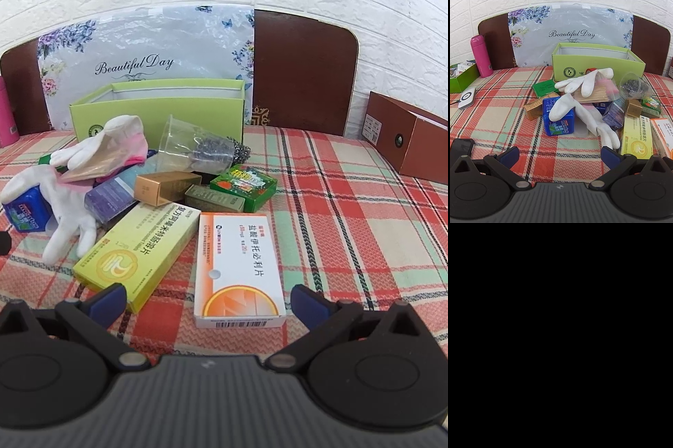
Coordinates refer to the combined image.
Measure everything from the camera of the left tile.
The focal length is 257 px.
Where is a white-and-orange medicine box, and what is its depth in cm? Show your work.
Position in the image: (239, 269)
Opposite edges: (196, 270), (278, 270)
Apparent size = 278 - 196 = 82 px
Real size ≈ 6.6 cm
Distance from the camera = focal length · real size / apparent size = 257 · 6.6 / 82 = 20.7 cm
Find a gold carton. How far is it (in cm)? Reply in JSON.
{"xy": [165, 188], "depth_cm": 24.6}
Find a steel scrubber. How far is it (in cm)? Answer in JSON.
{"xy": [241, 151], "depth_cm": 32.2}
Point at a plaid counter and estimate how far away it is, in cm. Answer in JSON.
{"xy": [362, 241], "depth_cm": 24.8}
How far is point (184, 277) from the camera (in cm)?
21.5
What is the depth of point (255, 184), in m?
0.295
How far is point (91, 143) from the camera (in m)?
0.296
